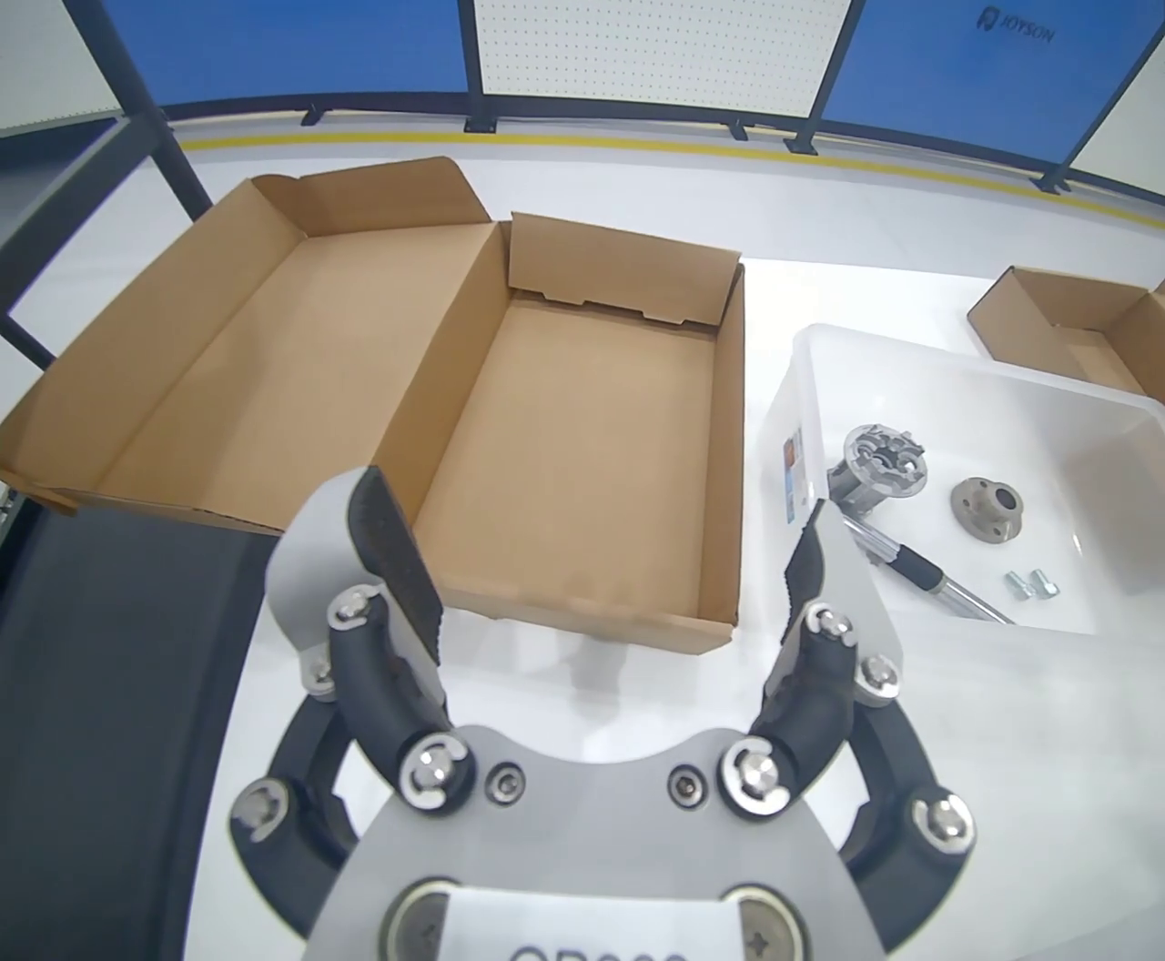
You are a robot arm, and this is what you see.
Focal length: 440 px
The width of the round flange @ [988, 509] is 5.4 cm.
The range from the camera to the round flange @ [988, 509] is 32.0 cm.
